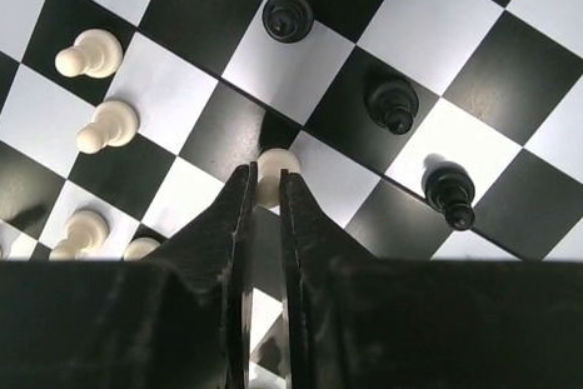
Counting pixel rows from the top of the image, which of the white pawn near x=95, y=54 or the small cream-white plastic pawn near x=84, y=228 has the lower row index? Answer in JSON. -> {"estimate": "the white pawn"}
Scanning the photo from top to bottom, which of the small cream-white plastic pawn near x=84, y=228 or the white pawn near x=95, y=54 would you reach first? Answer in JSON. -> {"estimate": "the white pawn"}
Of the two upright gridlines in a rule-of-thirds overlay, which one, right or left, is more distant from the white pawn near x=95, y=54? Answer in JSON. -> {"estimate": "right"}
